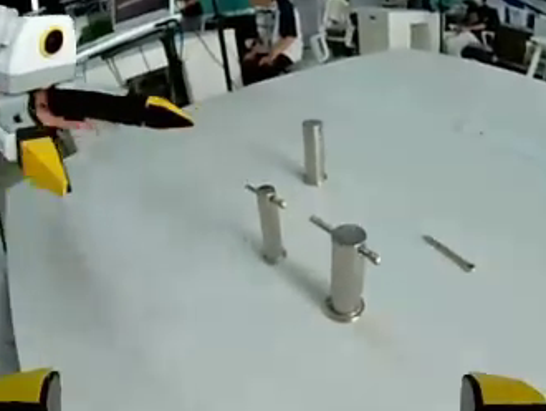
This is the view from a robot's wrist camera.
- What depth would a depth sensor at the camera report for the desk at pixel (239, 166)?
- approximately 16.3 in
- what is the distance from camera to the point at (182, 95) minus the distance to the point at (15, 85)
- approximately 29.8 in
- what depth is the point at (194, 38) at
- approximately 77.6 in
- What depth would a depth sensor at the camera report for the point at (167, 53)?
- approximately 34.6 in
- How far off is the point at (151, 391) from whoever took this picture?
- approximately 7.1 in
- how far away is the point at (336, 385) from the camera in this shot
- approximately 7.0 in
- how far between the desk at pixel (239, 166) and the point at (336, 385)
- approximately 11.3 in
